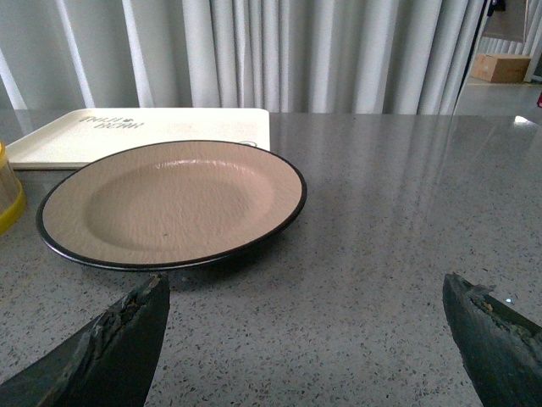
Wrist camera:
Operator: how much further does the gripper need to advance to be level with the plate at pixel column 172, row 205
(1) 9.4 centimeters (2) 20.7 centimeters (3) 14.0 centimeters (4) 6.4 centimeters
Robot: (2)
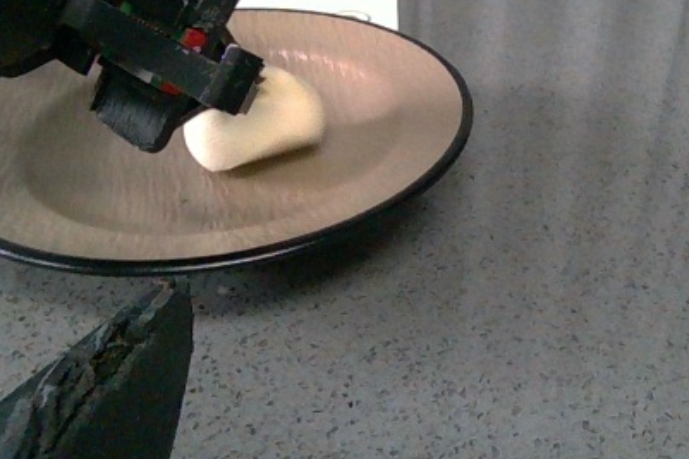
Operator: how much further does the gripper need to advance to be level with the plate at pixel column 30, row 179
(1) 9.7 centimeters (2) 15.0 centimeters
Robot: (2)
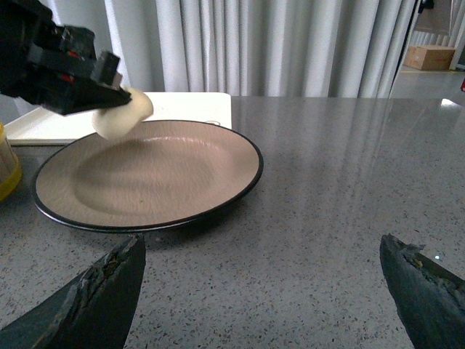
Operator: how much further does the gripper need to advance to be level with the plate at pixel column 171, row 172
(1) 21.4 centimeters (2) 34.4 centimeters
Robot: (1)
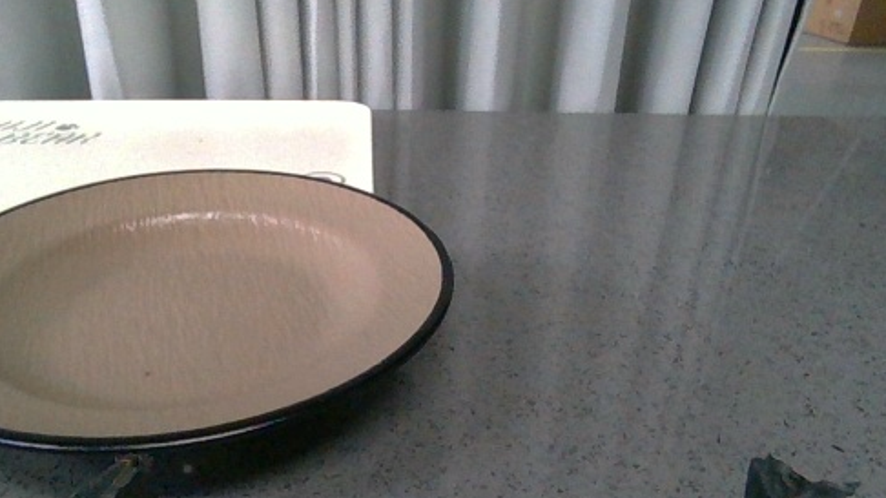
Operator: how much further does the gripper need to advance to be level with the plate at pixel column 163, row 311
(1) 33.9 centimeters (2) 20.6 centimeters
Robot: (2)
